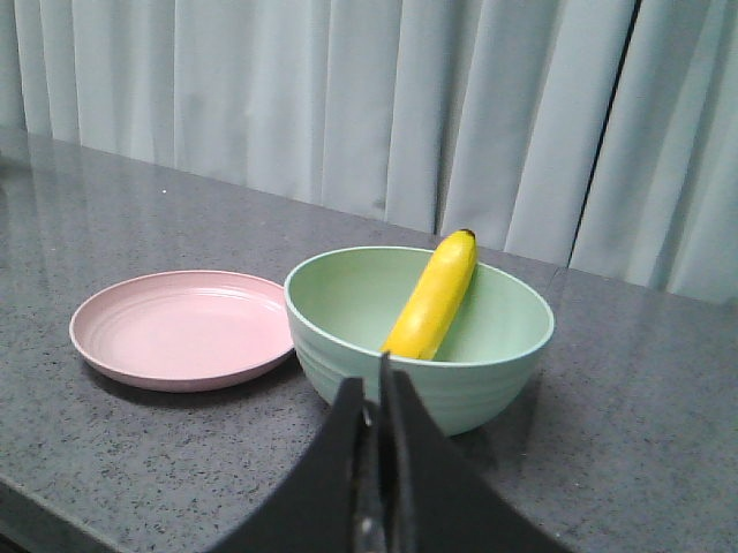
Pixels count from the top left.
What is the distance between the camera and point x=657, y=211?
~739 millimeters
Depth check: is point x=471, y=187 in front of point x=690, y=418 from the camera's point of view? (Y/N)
N
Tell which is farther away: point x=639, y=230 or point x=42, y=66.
point x=42, y=66
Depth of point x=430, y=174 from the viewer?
~846 millimeters
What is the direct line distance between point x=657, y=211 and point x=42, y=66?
~1165 millimeters
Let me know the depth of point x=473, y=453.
~415 millimeters
